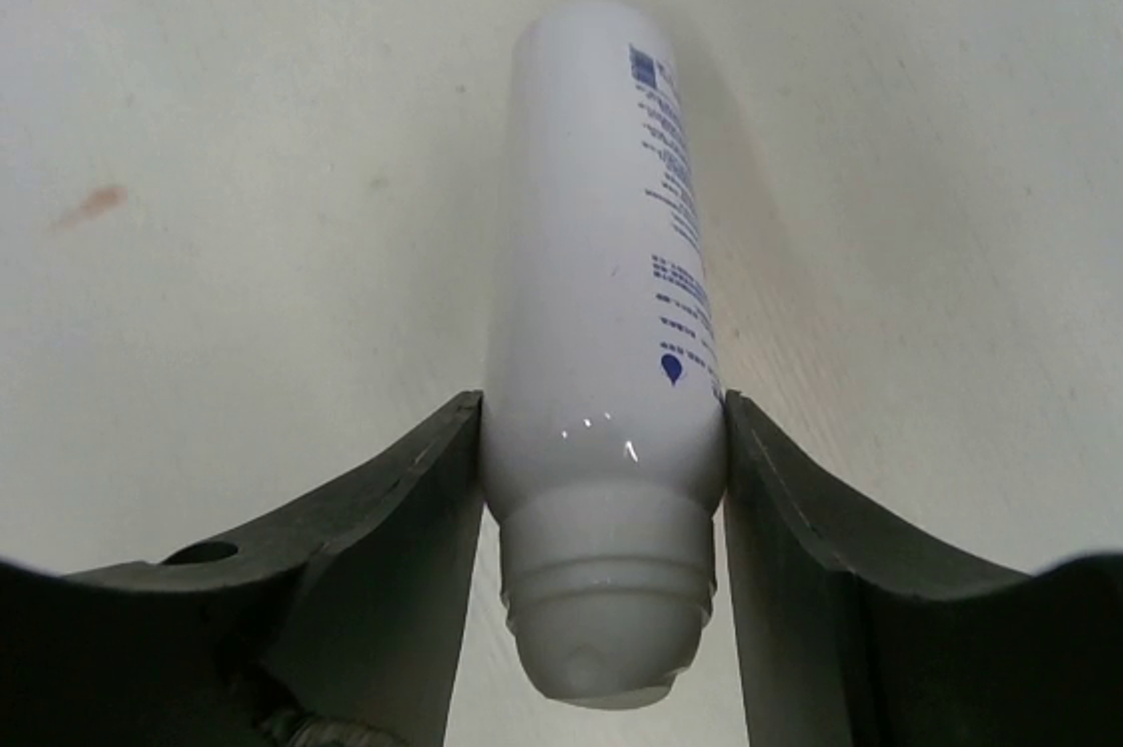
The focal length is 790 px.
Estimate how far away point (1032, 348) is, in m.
0.275
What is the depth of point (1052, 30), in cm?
27.9
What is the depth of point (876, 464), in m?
0.275
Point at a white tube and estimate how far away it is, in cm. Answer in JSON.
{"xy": [602, 444], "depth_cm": 11.7}
